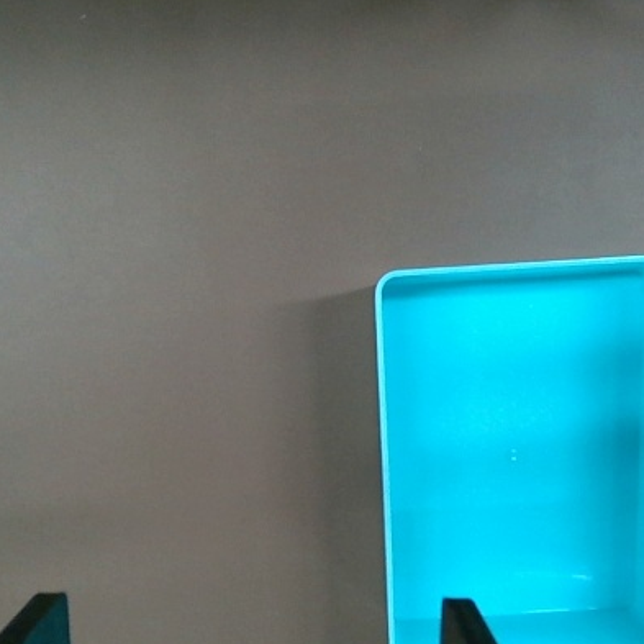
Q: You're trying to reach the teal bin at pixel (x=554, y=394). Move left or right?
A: right
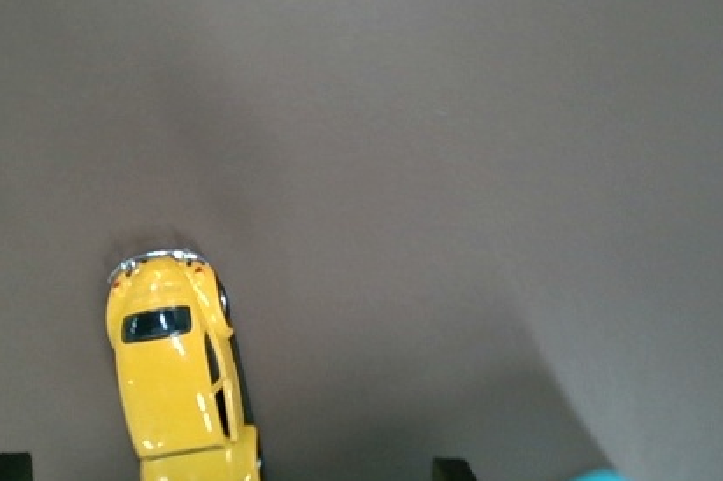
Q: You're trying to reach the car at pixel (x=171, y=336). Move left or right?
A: left
